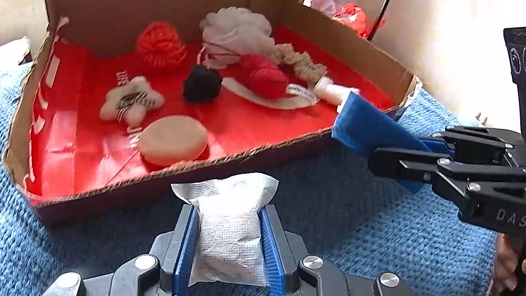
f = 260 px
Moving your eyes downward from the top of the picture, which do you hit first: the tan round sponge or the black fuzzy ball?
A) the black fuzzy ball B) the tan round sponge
A

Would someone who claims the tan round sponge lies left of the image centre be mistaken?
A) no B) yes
A

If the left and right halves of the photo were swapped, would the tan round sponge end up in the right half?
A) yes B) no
A

